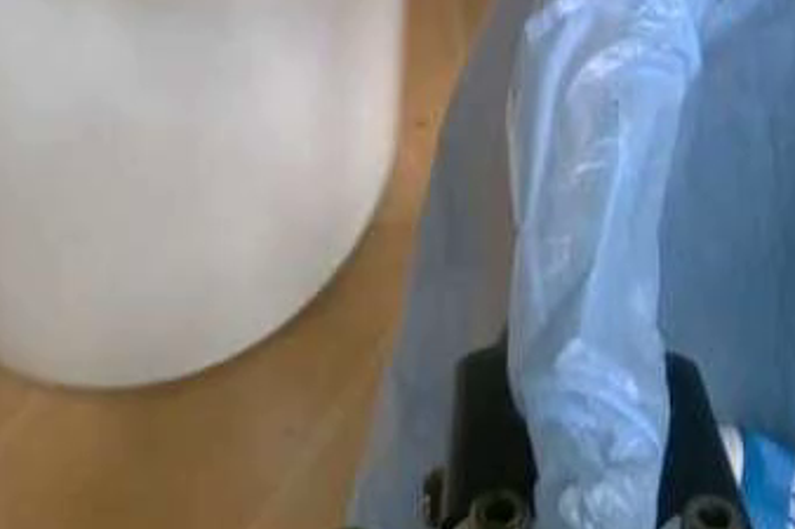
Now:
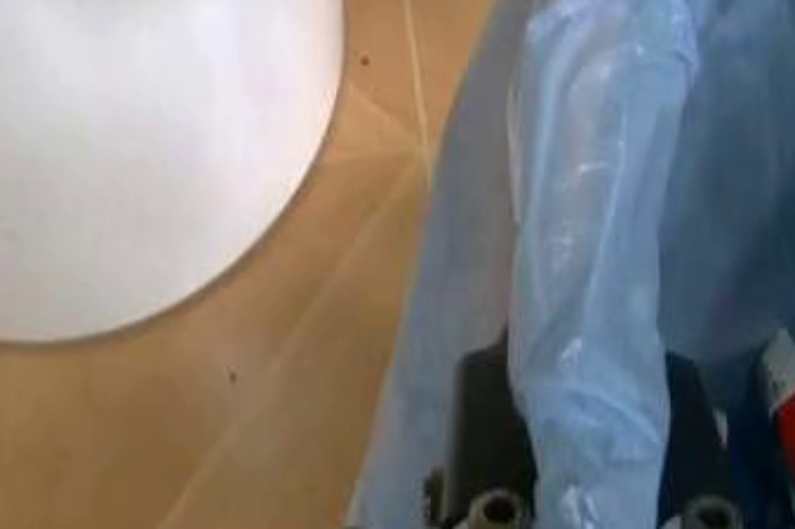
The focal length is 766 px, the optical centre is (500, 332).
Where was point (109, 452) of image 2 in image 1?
[165, 500]
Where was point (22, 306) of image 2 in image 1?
[89, 356]
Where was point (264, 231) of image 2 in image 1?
[319, 288]
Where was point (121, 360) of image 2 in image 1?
[178, 410]
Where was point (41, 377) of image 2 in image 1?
[101, 422]
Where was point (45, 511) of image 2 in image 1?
out of view
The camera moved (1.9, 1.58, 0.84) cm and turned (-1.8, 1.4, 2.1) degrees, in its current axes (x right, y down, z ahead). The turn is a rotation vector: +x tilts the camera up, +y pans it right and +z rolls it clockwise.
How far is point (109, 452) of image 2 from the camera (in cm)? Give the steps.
Same point in image 1: (165, 500)
Lens distortion: small, but non-square pixels can throw off triangulation
Depth ≈ 43.4 cm
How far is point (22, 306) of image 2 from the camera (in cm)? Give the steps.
Same point in image 1: (89, 356)
Lens distortion: small
With the camera's turn undone = (89, 356) rotated by (1.8, -1.4, -2.1) degrees = (66, 348)
Shift in x = 66 - 22 = 44 px
Pixels from centre = 66 - 500 = -434 px
Depth = (focal length · move right - pixels from centre · move ahead) / shift = (766 · 1.9 - (-434) · 0.84) / 44 = (1455.4 - (-364.56)) / 44 = 1819.96 / 44 = 41.4 cm
